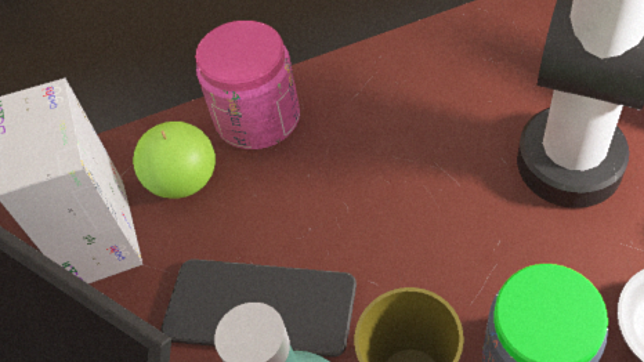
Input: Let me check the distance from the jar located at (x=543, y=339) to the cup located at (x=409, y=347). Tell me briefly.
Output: That's roughly 13.6 centimetres.
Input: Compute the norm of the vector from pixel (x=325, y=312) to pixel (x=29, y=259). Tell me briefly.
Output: They're about 25.6 centimetres apart.
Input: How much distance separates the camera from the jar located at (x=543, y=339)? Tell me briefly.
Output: 53.6 centimetres or so.
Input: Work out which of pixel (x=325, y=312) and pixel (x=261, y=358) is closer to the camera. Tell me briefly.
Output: Should be pixel (x=261, y=358).
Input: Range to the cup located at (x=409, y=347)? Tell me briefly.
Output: It's about 64.1 centimetres away.
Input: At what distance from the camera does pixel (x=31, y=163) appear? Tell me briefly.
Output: The camera is 60.4 centimetres from pixel (x=31, y=163).
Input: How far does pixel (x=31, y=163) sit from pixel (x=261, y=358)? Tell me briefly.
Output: About 33.7 centimetres, straight-line.
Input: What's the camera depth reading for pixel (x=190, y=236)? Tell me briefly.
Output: 73.3 centimetres.
